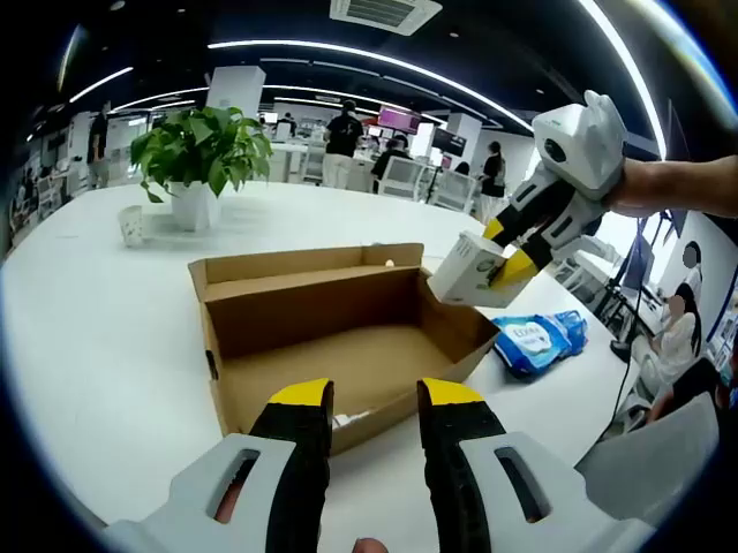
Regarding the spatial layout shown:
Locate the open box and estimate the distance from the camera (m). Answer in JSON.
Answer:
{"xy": [318, 334], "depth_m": 0.302}

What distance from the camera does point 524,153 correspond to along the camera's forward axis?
4.641 meters

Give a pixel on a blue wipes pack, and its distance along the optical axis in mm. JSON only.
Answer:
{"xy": [536, 342], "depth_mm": 338}

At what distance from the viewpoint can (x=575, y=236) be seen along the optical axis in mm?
151

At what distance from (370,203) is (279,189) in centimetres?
37.8

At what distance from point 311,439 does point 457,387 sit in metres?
0.066

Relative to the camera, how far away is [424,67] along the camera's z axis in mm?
3331

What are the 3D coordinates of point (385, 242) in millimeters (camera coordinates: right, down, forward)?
(19, -83, 634)

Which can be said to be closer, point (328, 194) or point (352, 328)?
point (352, 328)

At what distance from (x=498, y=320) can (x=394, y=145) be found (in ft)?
9.782

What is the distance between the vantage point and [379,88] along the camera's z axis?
4.828 meters

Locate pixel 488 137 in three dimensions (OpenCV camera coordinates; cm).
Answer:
(307.1, -381.5, 552.6)

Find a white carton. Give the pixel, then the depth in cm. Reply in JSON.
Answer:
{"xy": [471, 269], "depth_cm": 18.8}

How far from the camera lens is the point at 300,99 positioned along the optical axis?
5064 millimetres

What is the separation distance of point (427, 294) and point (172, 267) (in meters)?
0.453

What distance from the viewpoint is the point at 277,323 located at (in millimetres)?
253

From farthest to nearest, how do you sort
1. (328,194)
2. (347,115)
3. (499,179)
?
(499,179) > (347,115) > (328,194)

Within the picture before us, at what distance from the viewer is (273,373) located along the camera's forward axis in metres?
0.239

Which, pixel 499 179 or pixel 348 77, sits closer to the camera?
pixel 499 179

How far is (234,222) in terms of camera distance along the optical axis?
0.540m

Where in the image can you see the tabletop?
[105,311]
